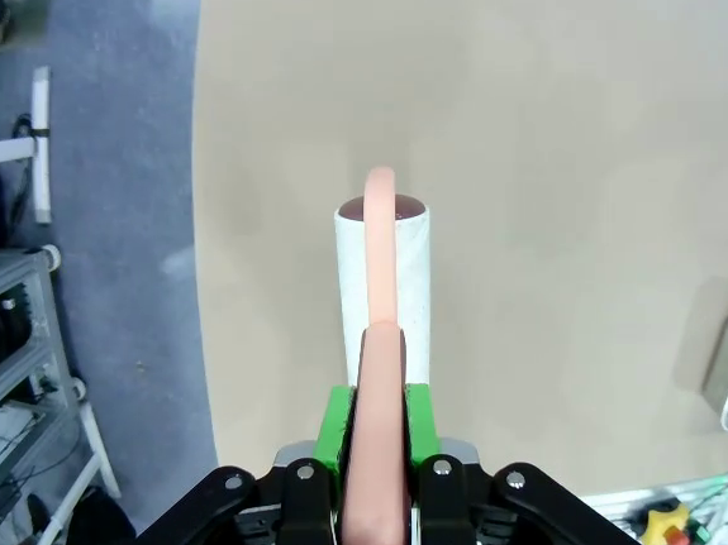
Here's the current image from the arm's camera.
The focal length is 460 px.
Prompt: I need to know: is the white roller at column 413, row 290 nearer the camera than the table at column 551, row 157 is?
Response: yes

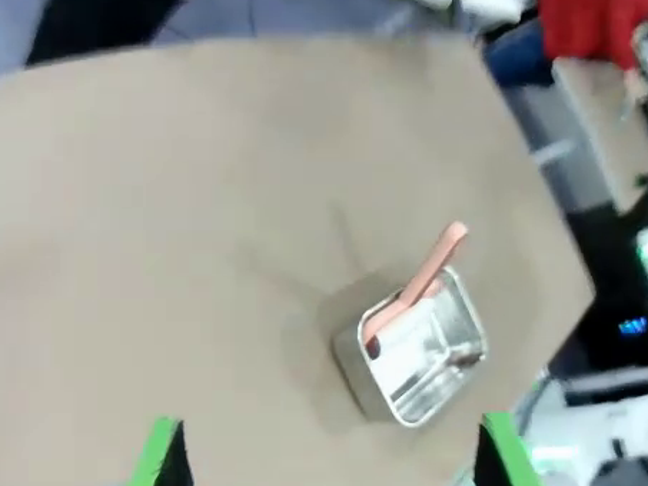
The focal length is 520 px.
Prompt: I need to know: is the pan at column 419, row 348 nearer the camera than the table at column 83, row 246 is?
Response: no

